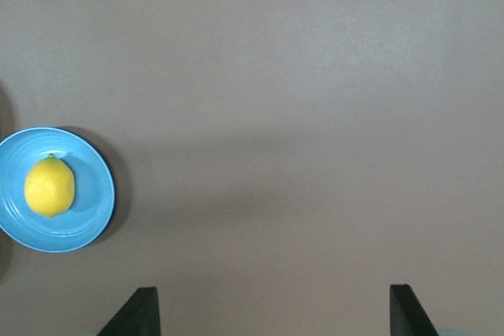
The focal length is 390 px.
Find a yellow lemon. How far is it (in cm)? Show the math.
Location: (51, 185)
Edge pixels: (37, 213), (63, 161)
Apparent size = sqrt((63 - 37)^2 + (213 - 161)^2) = 58 px
Actual size ≈ 8.4 cm
Distance = focal length * actual size / apparent size = 390 * 8.4 / 58 = 56.5 cm
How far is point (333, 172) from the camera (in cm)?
61.9
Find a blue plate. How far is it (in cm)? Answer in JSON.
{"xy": [89, 210], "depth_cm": 62.3}
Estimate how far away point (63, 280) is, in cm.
65.0
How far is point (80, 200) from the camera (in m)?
0.621
